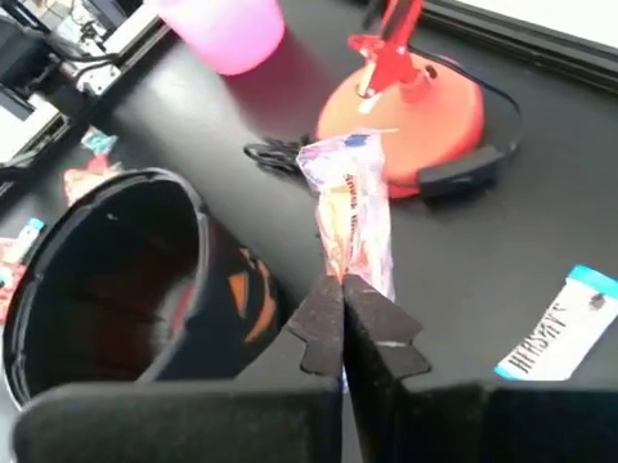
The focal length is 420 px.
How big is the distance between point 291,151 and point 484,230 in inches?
7.35

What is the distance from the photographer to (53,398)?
0.113 ft

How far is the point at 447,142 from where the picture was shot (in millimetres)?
330

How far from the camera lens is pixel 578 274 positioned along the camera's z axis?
266 millimetres

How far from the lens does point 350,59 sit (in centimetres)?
45.9

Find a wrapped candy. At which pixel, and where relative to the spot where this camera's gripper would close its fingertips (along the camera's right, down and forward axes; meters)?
[357, 212], offset (0.007, -0.023, 0.015)

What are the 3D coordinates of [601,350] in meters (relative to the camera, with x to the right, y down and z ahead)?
(0.175, 0.071, 0.253)

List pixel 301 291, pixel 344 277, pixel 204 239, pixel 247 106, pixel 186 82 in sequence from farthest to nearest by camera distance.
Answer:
pixel 186 82 → pixel 247 106 → pixel 301 291 → pixel 204 239 → pixel 344 277

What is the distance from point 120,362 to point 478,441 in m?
0.369

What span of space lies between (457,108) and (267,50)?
277 millimetres

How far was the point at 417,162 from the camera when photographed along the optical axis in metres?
0.331

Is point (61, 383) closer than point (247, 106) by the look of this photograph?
Yes

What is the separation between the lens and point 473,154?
308 millimetres

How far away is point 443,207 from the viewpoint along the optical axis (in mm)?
336

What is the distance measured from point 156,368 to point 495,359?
20.9cm

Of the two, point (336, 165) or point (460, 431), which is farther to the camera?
point (336, 165)

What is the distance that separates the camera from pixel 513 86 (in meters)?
0.359

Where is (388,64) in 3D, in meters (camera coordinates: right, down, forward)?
(0.059, -0.125, 0.314)
